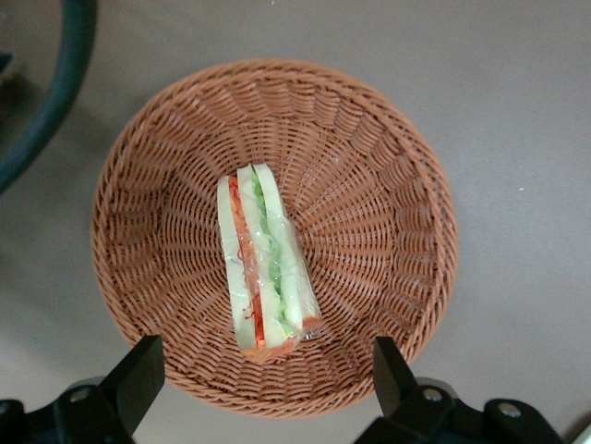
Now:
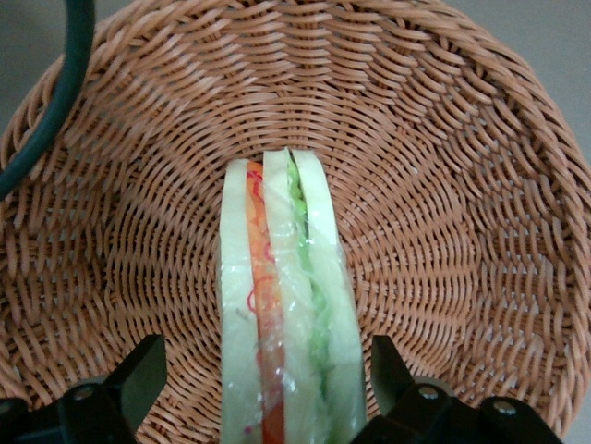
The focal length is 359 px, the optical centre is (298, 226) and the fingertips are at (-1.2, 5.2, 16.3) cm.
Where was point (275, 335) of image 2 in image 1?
[252, 267]
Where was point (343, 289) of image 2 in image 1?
[286, 239]
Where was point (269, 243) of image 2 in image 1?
[245, 223]
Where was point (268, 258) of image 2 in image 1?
[245, 231]
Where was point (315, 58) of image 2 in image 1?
[257, 105]
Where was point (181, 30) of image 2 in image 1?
[198, 98]
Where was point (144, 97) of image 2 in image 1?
[178, 130]
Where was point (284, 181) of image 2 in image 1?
[250, 186]
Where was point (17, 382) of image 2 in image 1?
[117, 298]
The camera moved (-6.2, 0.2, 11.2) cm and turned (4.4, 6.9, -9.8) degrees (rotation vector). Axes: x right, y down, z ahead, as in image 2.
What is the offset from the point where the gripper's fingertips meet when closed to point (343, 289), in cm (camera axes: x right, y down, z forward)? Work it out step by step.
Match in image 1: (286, 239)
Lens distortion: small
Without the rotation = (286, 239) rotated by (-4.4, -6.9, 9.8) degrees = (238, 261)
Parallax in x = 238 − 343 = -105 px
Pixels from centre = 238 − 298 = -60 px
Depth = (focal length × move right − pixels from centre × move ahead) ÷ parallax = (359 × (-6.2) − (-60) × 11.2) ÷ (-105) = (-2225.8 − (-672)) ÷ (-105) = -1553.8 ÷ (-105) = 14.8 cm
Right of the camera = (x − centre x) × depth ÷ focal length = (343 − 298) × 14.8 ÷ 359 = 1.9 cm
Down from the camera = (y − centre y) × depth ÷ focal length = (289 − 226) × 14.8 ÷ 359 = 2.6 cm
Offset = (right, down, depth) − fingertips = (1.9, 2.6, 14.8) − (-1.2, 5.2, 16.3) = (3.1, -2.6, -1.5) cm
Between the fingers? no
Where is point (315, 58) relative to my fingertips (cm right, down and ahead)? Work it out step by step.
Match in image 1: (257, 105)
Lens distortion: small
Without the rotation = (257, 105) rotated by (-4.4, -6.9, 9.8) degrees = (233, 124)
Parallax in x = 233 − 315 = -82 px
Pixels from centre = 233 − 298 = -65 px
Depth = (focal length × move right − pixels from centre × move ahead) ÷ parallax = (359 × (-6.2) − (-65) × 11.2) ÷ (-82) = (-2225.8 − (-728)) ÷ (-82) = -1497.8 ÷ (-82) = 18.3 cm
Right of the camera = (x − centre x) × depth ÷ focal length = (315 − 298) × 18.3 ÷ 359 = 0.9 cm
Down from the camera = (y − centre y) × depth ÷ focal length = (58 − 226) × 18.3 ÷ 359 = -8.6 cm
Offset = (right, down, depth) − fingertips = (0.9, -8.6, 18.3) − (-1.2, 5.2, 16.3) = (2.1, -13.8, 2.0) cm
Between the fingers? no
